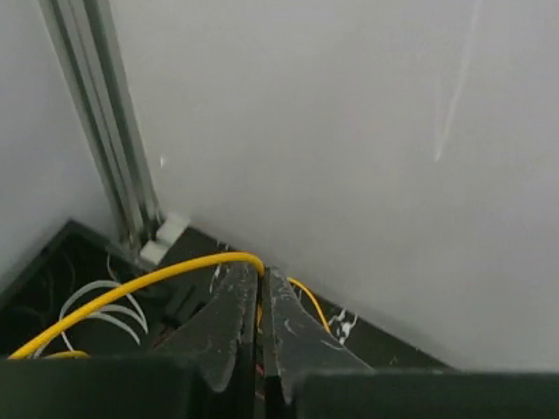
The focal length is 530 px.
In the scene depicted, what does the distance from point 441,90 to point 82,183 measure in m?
0.306

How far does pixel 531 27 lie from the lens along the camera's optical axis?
209 mm

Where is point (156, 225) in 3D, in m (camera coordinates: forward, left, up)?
(0.536, 0.125, -0.017)

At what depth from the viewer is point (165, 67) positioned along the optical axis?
1.145ft

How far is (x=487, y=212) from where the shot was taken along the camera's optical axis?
0.299 meters

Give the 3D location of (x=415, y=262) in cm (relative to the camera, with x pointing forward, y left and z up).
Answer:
(37.2, -9.4, -3.7)

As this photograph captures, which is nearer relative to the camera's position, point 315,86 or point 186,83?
point 315,86

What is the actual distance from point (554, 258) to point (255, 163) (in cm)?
19.9

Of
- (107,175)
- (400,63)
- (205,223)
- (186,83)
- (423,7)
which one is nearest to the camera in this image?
(423,7)

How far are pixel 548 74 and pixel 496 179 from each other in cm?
7.0

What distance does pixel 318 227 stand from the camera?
40.2 cm

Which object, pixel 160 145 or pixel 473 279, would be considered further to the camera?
pixel 160 145

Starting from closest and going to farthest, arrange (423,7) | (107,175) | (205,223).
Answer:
(423,7) < (107,175) < (205,223)

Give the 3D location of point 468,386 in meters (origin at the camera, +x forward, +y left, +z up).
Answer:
(0.034, -0.012, -0.011)

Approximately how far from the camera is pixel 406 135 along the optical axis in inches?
11.26

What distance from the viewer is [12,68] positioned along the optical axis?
1.046 ft

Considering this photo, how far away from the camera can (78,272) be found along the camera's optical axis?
1.483ft

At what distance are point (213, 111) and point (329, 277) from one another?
7.00 inches

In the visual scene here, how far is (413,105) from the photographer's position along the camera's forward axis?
26.8cm

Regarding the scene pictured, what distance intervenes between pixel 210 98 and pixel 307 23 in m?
0.107

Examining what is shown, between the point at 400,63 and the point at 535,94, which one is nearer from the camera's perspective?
the point at 535,94

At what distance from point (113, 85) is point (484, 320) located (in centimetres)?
31.5

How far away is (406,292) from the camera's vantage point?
407 mm
